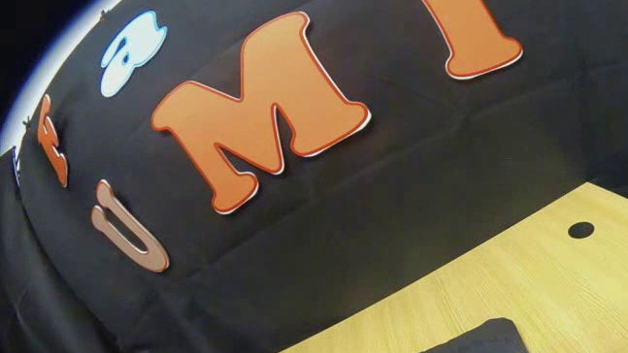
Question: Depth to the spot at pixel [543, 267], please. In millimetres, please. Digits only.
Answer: 422

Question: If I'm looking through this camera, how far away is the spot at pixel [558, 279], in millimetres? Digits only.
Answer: 369

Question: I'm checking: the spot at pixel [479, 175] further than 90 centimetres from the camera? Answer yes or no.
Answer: No.

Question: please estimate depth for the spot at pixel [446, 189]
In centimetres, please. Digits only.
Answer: 56.7

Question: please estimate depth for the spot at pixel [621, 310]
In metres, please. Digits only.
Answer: 0.228

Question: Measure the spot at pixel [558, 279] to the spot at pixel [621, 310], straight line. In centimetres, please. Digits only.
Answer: 14.2

